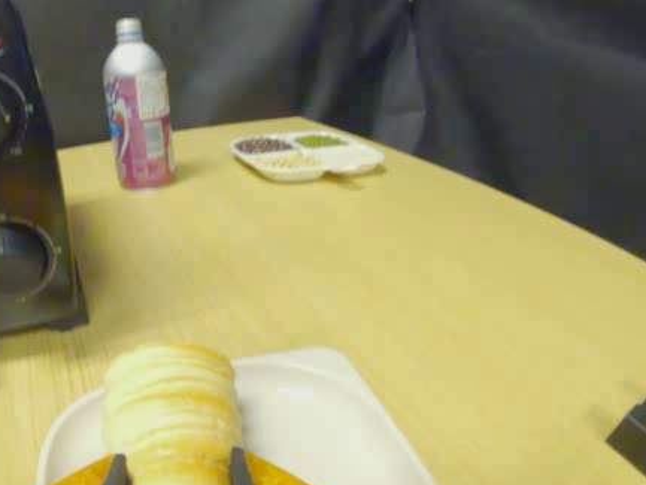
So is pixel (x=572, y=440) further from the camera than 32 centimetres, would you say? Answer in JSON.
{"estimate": false}
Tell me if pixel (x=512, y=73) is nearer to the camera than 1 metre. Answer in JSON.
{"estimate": true}
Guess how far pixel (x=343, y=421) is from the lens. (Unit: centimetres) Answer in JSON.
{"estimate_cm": 19.9}
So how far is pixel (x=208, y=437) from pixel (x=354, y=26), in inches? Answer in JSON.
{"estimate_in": 34.0}
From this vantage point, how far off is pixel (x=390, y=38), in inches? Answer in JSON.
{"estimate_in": 34.7}
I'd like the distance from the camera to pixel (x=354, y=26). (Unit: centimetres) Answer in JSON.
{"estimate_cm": 81.7}
